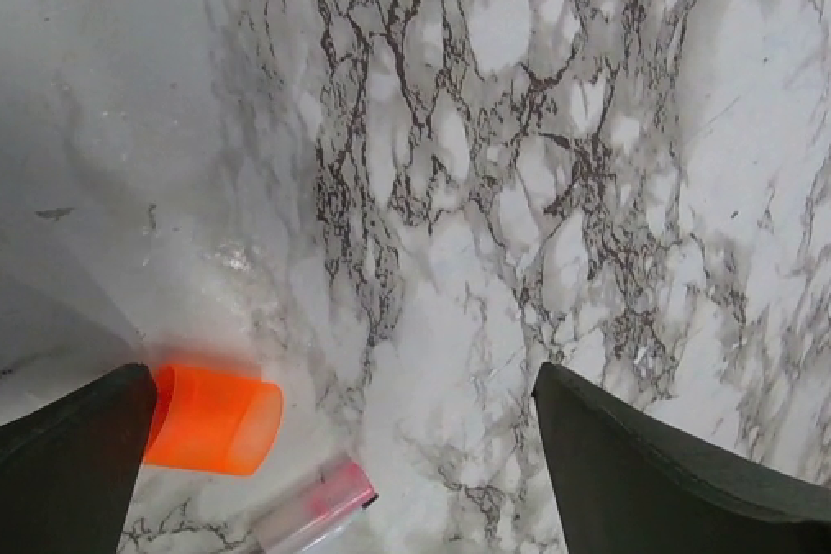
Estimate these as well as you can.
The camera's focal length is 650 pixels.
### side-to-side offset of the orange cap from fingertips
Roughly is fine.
Around 3 centimeters to the left.

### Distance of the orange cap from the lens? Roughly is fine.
It's about 16 centimeters away.

